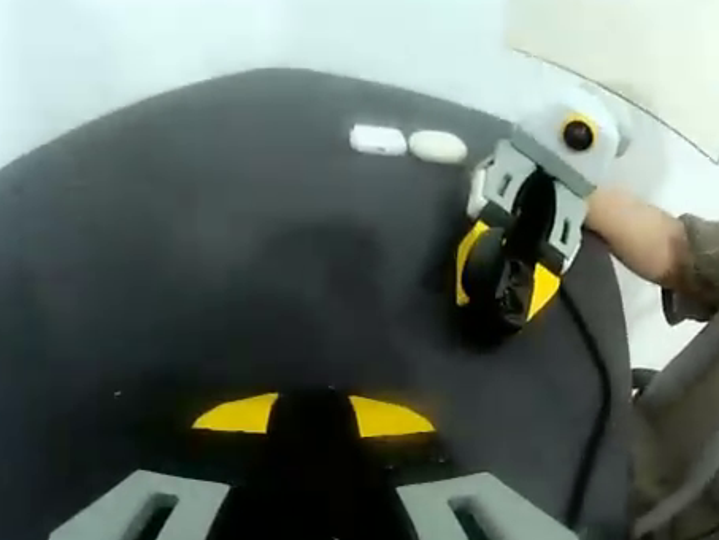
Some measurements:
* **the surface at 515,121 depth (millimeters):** 592
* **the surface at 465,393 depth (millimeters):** 151
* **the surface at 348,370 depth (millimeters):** 152
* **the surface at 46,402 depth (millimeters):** 98
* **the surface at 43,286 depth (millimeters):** 142
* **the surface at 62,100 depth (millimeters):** 301
